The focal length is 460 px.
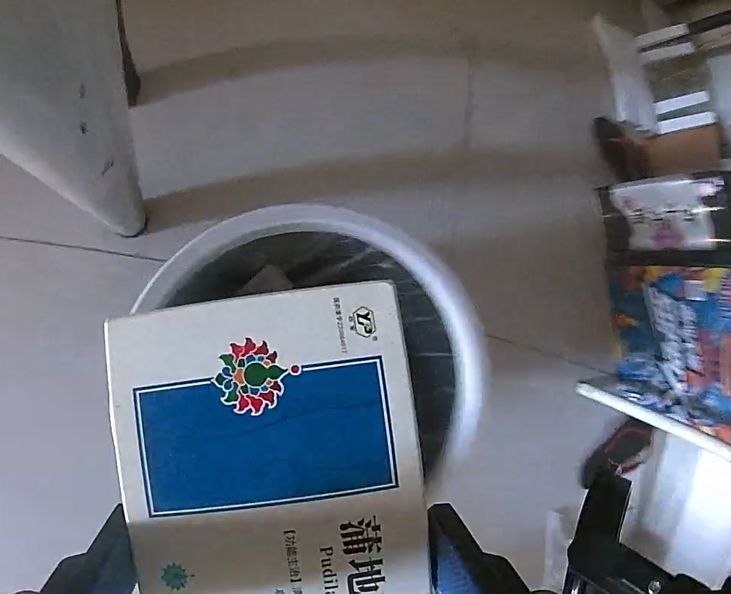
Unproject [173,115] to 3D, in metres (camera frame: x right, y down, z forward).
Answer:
(-0.212, -0.225, 0.484)

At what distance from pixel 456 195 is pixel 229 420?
0.582m

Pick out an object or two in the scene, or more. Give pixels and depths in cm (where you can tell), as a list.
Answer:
- round white trash bin [457,327]: 30.8 cm
- white table leg [121,126]

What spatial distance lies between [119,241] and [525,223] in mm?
560

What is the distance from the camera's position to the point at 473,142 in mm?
642

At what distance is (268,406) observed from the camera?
96 millimetres

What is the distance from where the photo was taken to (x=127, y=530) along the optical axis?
0.265 ft

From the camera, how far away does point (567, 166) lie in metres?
0.720

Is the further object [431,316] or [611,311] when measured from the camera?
[611,311]

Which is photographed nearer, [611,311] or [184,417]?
[184,417]

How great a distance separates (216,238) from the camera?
0.809 ft

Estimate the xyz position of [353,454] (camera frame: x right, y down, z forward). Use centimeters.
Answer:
(-0.2, 3.4, 9.6)

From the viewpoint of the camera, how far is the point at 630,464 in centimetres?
78.0

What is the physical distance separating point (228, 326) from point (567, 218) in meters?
0.733

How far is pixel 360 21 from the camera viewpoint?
581mm

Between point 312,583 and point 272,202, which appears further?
point 272,202

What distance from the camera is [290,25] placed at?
542 mm

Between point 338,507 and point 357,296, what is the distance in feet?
0.155
